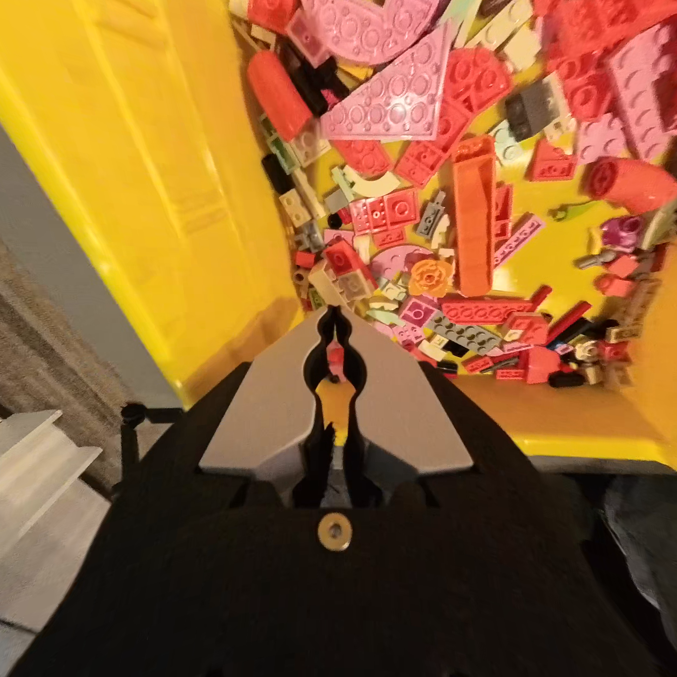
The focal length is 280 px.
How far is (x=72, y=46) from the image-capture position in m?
0.060

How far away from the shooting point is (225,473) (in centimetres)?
6.3

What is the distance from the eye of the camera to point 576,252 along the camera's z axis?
0.141 meters

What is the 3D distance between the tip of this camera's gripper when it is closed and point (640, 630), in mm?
580

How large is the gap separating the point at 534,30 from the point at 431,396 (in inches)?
5.23

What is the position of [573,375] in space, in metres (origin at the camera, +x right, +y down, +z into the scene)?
(0.142, 0.022, 0.172)

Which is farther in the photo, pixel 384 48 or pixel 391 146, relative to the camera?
pixel 391 146

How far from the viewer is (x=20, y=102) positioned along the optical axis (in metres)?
0.053

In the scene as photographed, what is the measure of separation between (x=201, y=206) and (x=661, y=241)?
0.194m

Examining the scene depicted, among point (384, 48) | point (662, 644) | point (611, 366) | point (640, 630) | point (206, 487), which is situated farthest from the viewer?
point (640, 630)

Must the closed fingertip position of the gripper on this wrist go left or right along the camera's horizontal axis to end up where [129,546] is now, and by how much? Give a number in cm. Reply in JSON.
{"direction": "left", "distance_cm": 3.8}

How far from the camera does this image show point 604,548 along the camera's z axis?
1.453 feet

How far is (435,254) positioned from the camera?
0.148 metres

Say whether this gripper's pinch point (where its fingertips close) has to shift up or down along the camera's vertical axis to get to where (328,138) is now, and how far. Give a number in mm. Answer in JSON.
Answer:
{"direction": "up", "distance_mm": 72}

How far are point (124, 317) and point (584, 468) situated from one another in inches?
15.01

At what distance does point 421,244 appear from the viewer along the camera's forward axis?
0.148 metres

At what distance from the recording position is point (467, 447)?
6.9cm

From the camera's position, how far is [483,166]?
0.117 metres

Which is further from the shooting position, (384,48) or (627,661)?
(384,48)

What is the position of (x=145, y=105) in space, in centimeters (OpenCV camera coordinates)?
(-5.2, -6.2, 7.6)

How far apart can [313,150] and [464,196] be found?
0.233 feet

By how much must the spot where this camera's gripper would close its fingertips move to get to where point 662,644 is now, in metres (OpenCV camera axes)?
(0.378, 0.372, 0.179)

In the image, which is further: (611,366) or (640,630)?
(640,630)

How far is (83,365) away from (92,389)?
0.583 feet

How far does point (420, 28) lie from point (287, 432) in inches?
5.27

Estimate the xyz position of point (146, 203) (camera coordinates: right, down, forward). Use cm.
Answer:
(-5.2, -3.7, 7.7)

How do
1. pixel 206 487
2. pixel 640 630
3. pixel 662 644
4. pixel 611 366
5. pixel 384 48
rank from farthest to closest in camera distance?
pixel 640 630, pixel 662 644, pixel 611 366, pixel 384 48, pixel 206 487
